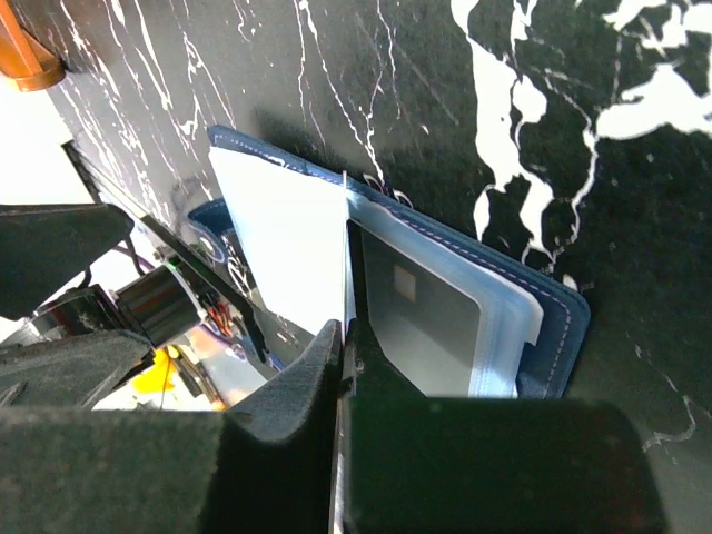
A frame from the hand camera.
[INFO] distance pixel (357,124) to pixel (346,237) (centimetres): 3.9
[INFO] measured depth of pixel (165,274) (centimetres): 41.6
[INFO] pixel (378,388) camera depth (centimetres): 8.8
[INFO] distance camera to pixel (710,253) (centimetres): 8.2
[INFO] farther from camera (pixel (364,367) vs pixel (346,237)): pixel (346,237)
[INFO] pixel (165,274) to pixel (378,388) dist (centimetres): 36.8
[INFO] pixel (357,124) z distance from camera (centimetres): 14.0
